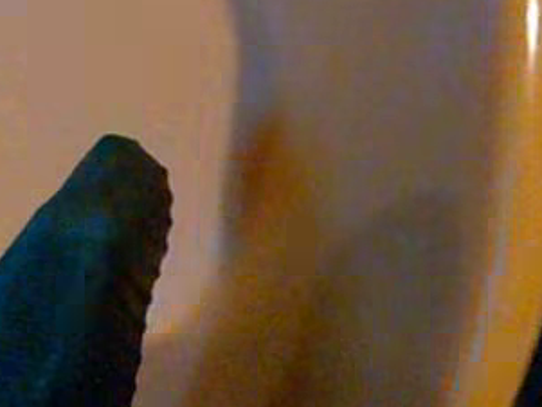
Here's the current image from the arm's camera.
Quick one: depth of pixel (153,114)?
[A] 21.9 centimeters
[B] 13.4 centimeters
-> B
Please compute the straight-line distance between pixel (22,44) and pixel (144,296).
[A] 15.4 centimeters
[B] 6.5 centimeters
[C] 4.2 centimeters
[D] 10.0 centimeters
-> D
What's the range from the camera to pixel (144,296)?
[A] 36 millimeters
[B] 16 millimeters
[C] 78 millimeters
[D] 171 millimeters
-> C
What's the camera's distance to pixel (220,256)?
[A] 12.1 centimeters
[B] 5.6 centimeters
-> A
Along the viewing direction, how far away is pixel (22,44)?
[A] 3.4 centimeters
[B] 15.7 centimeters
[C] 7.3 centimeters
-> B
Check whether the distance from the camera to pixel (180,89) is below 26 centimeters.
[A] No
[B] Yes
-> B
